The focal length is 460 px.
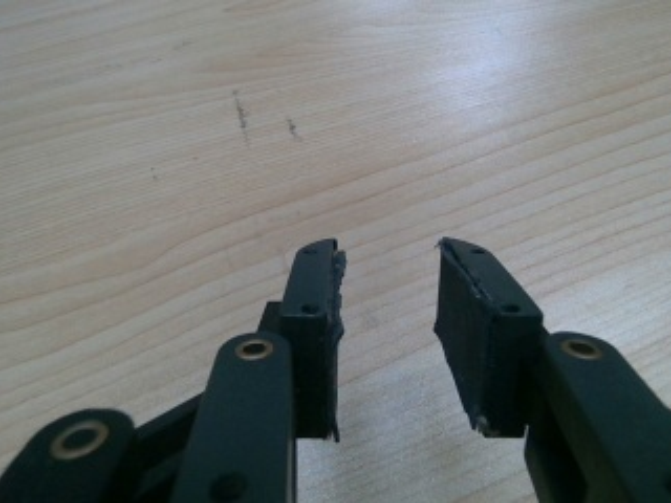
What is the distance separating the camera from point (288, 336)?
7.8cm

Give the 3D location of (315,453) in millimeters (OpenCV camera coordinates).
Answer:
(-6, 58, 129)

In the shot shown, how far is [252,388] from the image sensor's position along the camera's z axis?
2.51 inches

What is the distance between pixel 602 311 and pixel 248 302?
0.117 m

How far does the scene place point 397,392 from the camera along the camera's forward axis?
0.448 ft

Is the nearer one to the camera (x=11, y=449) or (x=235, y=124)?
(x=11, y=449)

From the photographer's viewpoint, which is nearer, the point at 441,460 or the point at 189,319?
the point at 441,460

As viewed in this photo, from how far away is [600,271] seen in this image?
0.153 metres

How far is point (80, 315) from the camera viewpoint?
16.2cm

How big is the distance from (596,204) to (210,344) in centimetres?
14.8

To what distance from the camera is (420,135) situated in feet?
0.647

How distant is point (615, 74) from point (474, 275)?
0.181 meters

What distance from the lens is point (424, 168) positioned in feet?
0.611

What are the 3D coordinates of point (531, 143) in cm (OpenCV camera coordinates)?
(8.2, -4.5, 18.9)

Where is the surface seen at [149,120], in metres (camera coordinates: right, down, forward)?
(-0.089, -0.063, 0.220)

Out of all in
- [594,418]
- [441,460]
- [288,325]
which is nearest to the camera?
[594,418]

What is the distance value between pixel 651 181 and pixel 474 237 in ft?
0.243

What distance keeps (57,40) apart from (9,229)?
145mm

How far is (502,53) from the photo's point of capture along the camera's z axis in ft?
0.737

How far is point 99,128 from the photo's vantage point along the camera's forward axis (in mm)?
220

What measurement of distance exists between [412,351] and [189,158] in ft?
0.423

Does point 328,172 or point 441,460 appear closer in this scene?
point 441,460

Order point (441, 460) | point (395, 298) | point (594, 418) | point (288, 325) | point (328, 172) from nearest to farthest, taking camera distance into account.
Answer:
point (594, 418) < point (288, 325) < point (441, 460) < point (395, 298) < point (328, 172)
